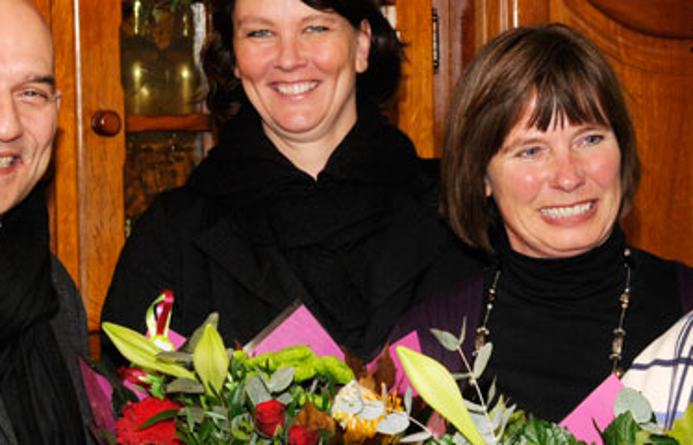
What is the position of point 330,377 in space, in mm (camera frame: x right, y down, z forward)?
(-21, 207, 1669)

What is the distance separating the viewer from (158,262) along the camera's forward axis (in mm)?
2362

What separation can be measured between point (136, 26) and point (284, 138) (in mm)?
723

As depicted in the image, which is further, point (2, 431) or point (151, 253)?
point (151, 253)

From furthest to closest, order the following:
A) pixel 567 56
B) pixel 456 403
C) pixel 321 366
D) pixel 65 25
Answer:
1. pixel 65 25
2. pixel 567 56
3. pixel 321 366
4. pixel 456 403

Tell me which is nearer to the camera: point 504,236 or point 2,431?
point 2,431

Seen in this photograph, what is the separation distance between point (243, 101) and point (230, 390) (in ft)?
3.63

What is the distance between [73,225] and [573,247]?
4.00 ft

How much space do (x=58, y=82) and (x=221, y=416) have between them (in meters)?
1.46

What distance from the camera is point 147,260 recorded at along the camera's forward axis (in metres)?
2.37

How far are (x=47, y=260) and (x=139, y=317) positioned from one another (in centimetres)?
33

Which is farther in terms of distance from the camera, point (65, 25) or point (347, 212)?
point (65, 25)

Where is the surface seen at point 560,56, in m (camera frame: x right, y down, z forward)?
(0.37, -0.29, 2.19)

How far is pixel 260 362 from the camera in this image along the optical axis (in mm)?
1639

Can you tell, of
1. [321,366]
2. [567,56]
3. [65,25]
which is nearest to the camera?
[321,366]

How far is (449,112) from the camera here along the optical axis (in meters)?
2.33

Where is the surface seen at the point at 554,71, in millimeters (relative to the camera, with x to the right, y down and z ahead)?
(362, -261, 2184)

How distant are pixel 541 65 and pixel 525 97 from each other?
0.20ft

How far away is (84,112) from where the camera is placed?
116 inches

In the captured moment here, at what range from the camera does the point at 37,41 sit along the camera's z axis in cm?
194

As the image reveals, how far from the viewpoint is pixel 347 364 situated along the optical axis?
66.8 inches

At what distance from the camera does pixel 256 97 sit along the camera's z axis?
2.48 meters

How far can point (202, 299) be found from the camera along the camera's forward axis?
7.66ft
